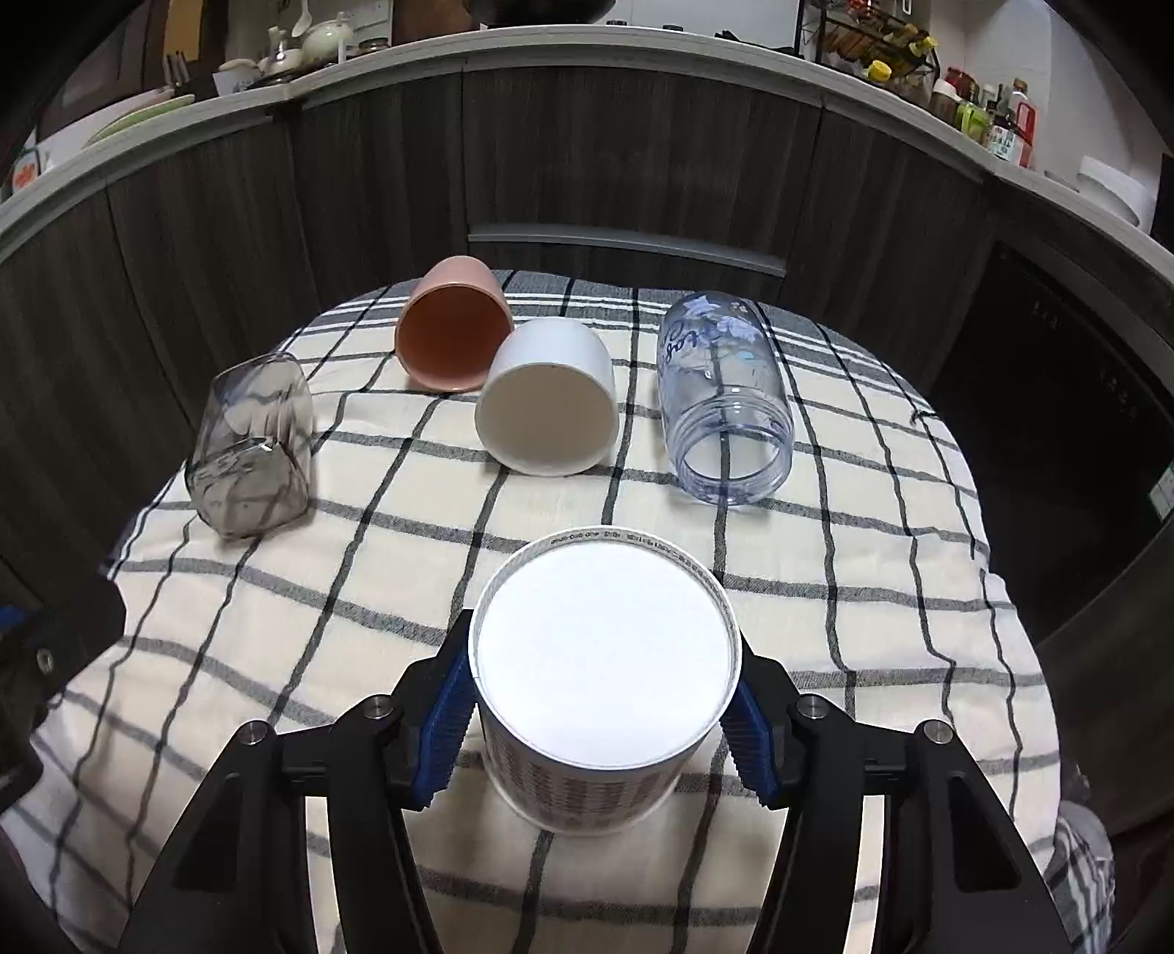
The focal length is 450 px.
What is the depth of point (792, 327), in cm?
37.2
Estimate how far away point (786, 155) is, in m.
0.531
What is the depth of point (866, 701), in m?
0.155
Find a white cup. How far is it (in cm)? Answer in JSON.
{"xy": [547, 400], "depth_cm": 19.8}
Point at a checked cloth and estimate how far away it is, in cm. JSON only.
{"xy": [843, 587], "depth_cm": 19.5}
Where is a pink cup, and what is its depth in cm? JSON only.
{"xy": [451, 330], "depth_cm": 27.1}
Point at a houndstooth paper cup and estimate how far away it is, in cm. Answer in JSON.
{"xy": [602, 660], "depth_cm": 7.9}
